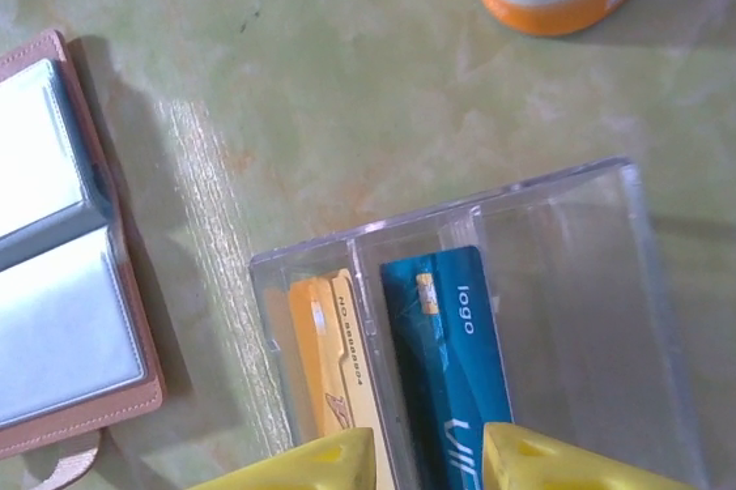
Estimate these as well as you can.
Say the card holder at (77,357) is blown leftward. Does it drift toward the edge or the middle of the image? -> the edge
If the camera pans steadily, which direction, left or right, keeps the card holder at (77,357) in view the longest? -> left
